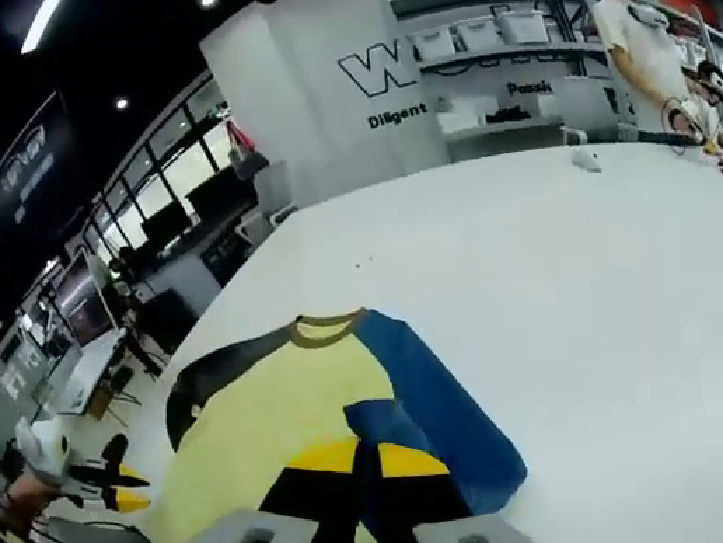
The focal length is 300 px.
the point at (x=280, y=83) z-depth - 210 cm
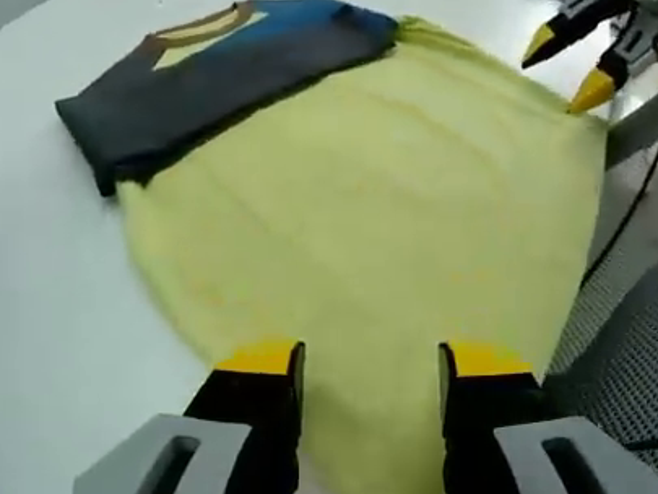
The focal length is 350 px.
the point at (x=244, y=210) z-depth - 18 cm
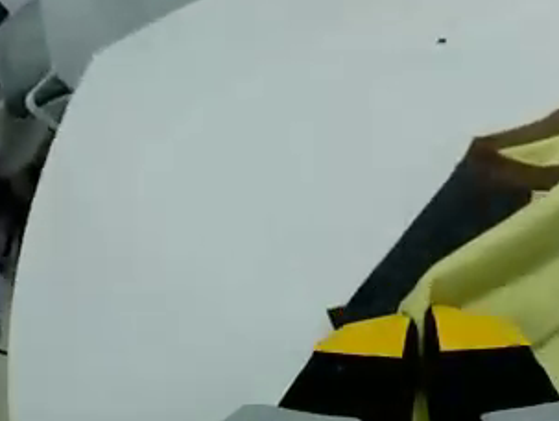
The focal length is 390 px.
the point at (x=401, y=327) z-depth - 10 cm
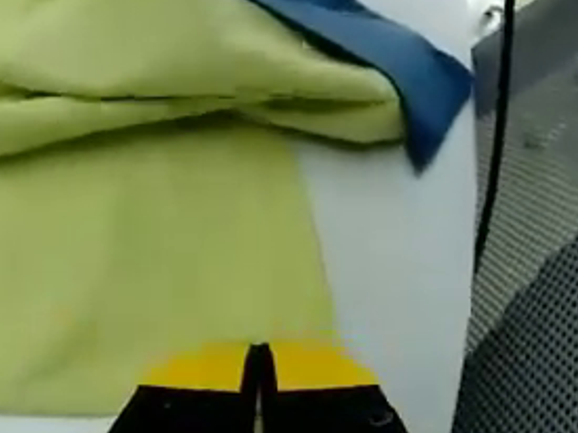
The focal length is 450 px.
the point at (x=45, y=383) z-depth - 10 cm
